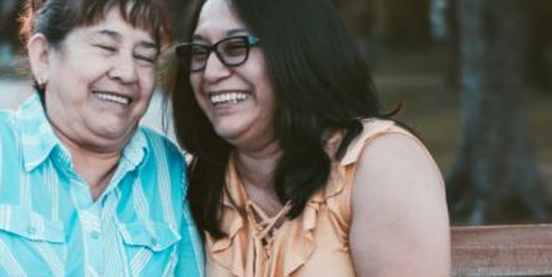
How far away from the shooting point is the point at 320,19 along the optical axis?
3.54 meters

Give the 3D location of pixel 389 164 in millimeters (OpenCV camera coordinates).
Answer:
(249, 58, 3419)

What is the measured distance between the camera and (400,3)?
104 ft

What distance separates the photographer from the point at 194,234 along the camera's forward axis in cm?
348

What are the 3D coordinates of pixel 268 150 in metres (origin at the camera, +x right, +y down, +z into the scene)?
(-0.02, 0.03, 3.60)

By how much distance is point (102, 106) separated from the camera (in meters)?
3.33

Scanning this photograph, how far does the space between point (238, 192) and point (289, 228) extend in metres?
0.20

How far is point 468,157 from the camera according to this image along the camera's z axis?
45.8ft

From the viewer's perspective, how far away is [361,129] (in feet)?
11.5

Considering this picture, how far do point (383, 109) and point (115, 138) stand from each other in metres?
0.71

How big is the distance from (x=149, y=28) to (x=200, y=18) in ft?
0.70

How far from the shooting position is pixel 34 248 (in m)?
3.13

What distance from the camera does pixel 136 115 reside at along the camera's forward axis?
339cm

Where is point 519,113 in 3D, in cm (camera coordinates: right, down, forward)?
(221, -22, 1418)

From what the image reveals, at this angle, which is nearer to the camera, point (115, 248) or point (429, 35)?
point (115, 248)

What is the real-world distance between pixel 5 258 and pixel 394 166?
887 millimetres

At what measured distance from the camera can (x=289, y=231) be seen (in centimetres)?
346

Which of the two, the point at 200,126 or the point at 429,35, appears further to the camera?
the point at 429,35

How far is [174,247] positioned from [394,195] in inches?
19.5

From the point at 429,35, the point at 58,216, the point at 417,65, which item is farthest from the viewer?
the point at 429,35

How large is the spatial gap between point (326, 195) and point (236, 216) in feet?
0.78

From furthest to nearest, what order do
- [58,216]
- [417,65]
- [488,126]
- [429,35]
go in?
[429,35] > [417,65] > [488,126] > [58,216]

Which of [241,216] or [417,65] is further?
[417,65]
